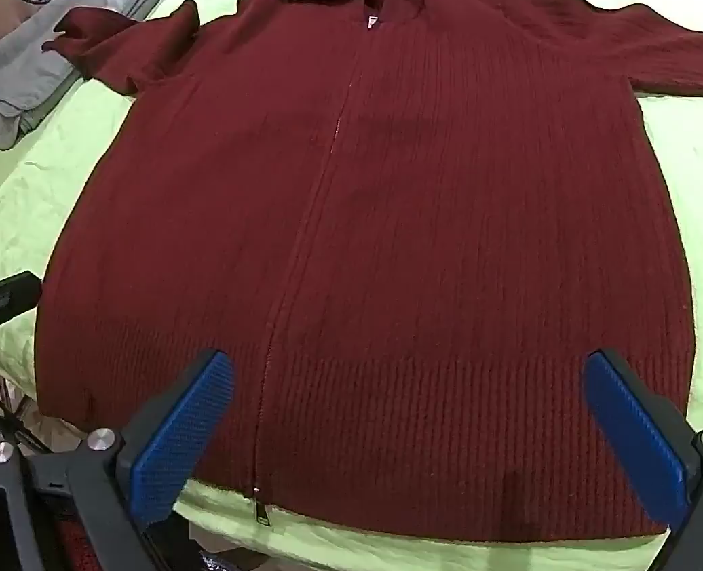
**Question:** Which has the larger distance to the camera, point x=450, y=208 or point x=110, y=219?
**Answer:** point x=110, y=219

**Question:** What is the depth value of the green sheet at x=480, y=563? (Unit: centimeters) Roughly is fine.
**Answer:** 15

